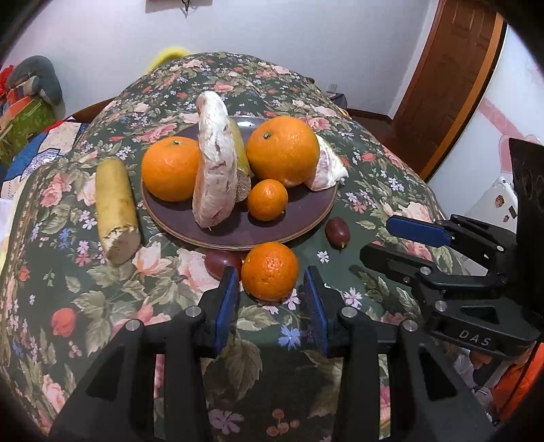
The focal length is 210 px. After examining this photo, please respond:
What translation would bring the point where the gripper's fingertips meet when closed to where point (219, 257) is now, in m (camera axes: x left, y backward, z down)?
(0.034, -0.002, -0.010)

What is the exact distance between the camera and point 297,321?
4.80 inches

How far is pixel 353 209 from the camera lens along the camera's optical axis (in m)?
0.197

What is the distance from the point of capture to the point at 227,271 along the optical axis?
0.111 m

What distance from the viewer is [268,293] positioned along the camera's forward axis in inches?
4.62

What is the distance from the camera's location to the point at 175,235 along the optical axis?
139 mm

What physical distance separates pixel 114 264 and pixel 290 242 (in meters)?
0.143

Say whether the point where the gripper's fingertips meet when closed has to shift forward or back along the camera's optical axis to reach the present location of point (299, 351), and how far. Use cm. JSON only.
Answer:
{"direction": "back", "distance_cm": 2.3}

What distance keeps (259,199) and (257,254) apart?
46mm

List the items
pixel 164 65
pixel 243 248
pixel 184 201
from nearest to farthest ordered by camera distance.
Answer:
pixel 243 248 < pixel 184 201 < pixel 164 65

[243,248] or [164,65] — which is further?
[164,65]

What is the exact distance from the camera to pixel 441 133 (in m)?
1.272

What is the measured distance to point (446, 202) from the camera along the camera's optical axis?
0.960m

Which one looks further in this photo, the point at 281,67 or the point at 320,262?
the point at 281,67

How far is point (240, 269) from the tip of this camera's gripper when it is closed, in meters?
0.021

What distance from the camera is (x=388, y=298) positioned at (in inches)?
5.37

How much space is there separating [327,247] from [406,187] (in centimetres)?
19.8

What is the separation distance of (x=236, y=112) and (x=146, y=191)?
20.0 centimetres

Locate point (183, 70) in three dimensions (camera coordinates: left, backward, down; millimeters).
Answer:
(221, -390, -372)

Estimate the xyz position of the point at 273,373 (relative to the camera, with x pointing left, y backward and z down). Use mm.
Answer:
(-1, -96, 89)

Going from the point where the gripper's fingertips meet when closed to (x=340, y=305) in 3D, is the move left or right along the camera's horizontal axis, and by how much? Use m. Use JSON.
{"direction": "right", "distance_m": 0.030}

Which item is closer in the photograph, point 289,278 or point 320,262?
point 289,278

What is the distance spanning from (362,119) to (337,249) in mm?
2130

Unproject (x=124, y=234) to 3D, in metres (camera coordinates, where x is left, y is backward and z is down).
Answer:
(0.106, -0.123, 0.011)

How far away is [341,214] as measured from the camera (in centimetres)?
18.9

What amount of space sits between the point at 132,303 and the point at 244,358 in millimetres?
83

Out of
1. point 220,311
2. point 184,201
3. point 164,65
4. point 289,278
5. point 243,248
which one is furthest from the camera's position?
point 164,65
